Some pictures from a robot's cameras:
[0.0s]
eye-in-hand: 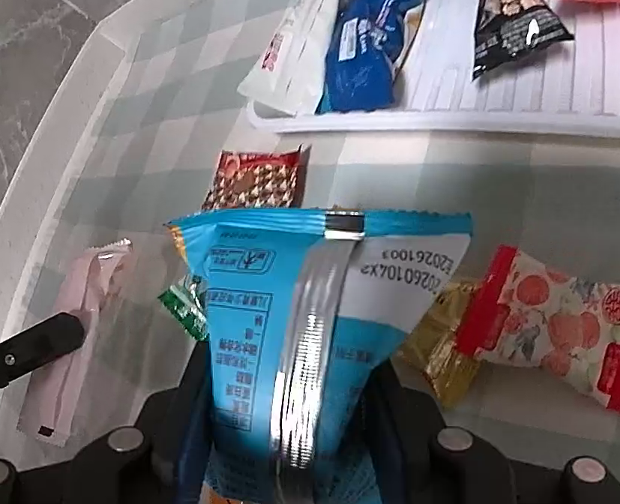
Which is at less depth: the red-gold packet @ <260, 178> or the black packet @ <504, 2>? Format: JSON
{"result": "black packet"}
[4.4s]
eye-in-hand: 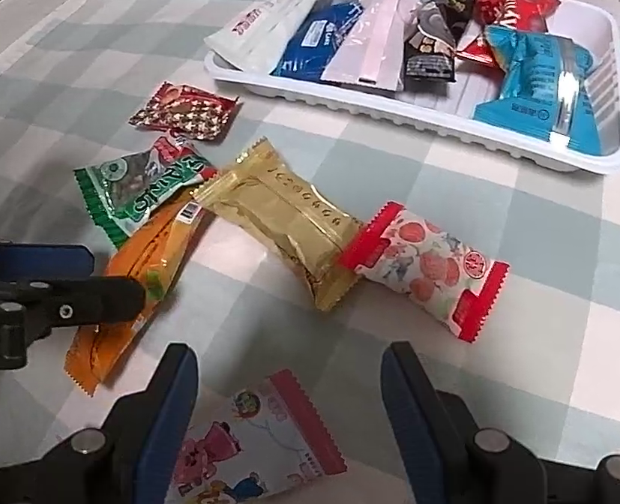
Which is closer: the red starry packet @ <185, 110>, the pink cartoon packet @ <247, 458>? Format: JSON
{"result": "pink cartoon packet"}
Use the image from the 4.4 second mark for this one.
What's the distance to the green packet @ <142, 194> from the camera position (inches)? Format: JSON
{"result_in": 9.8}
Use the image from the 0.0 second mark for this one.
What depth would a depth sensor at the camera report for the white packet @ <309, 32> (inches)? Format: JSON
{"result_in": 9.7}
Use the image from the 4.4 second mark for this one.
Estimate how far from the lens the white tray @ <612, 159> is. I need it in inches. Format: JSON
{"result_in": 7.9}
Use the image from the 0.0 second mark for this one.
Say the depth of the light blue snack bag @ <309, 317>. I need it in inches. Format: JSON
{"result_in": 3.8}
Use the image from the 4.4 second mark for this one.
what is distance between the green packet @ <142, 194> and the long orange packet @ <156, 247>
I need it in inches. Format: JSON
{"result_in": 2.0}
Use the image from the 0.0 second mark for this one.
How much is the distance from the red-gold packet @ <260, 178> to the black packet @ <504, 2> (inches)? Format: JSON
{"result_in": 6.5}
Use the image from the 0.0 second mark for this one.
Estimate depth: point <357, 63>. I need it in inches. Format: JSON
{"result_in": 9.1}
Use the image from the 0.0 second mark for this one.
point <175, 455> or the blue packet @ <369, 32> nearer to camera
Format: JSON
{"result": "point <175, 455>"}
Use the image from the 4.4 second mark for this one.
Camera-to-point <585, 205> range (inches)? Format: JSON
{"result_in": 8.9}
